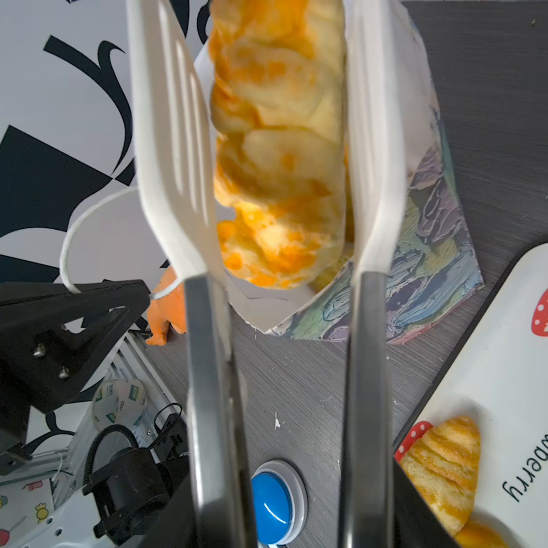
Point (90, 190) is 174 mm above the table.
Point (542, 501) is 0 mm above the table.
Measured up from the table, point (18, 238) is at 230 mm.
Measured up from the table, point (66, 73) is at 258 mm.
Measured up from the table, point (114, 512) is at 138 mm.
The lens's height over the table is 389 mm.
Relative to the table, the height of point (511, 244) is 0 mm.
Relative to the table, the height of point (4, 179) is 269 mm.
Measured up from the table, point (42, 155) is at 244 mm.
